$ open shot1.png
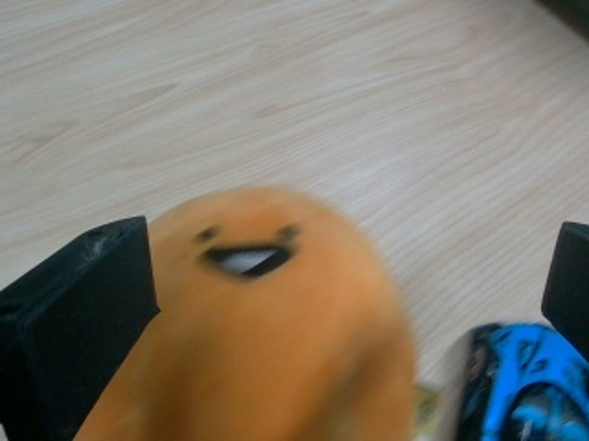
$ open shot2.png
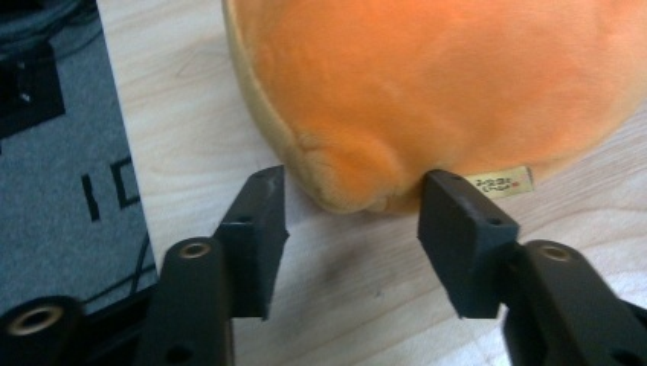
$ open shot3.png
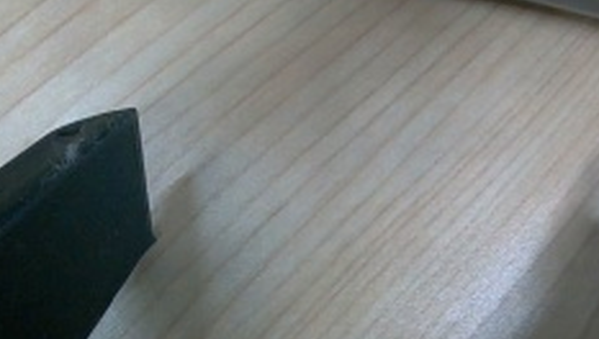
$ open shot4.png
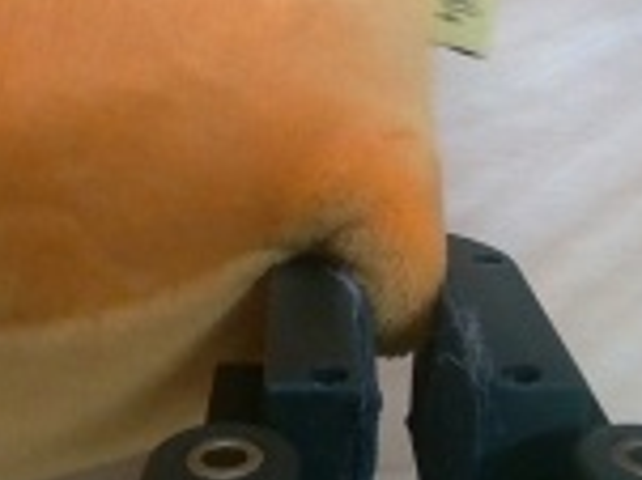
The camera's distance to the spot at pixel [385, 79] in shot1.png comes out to 0.30 m.
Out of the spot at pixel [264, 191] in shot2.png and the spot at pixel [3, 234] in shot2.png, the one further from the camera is the spot at pixel [3, 234] in shot2.png.
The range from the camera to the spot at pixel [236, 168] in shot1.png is 0.26 m.
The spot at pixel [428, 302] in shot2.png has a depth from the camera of 0.13 m.
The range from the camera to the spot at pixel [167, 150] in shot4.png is 0.11 m.
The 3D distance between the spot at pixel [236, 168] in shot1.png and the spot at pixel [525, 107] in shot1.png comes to 0.22 m.
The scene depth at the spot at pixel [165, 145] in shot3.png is 0.11 m.
